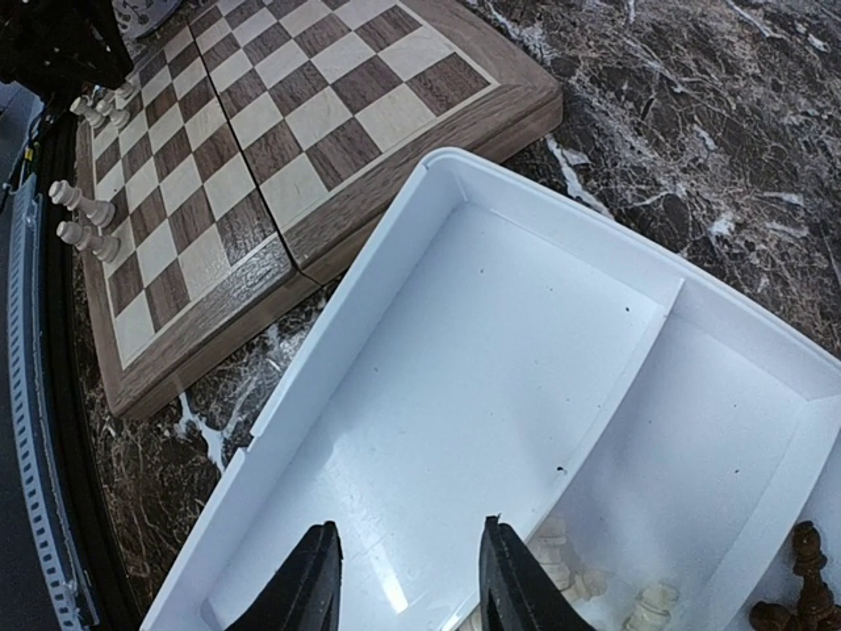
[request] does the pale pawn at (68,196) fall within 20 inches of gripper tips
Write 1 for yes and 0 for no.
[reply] 1
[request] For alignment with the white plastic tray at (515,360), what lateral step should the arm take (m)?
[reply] Right: 0.042 metres.
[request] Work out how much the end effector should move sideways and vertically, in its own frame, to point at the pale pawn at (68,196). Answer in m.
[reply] Left: 0.209 metres, up: 0.061 metres.
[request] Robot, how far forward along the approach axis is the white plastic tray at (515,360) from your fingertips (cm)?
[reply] 8.8 centimetres.
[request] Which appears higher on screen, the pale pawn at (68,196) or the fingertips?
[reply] The pale pawn at (68,196).
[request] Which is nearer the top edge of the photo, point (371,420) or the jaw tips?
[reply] Point (371,420).
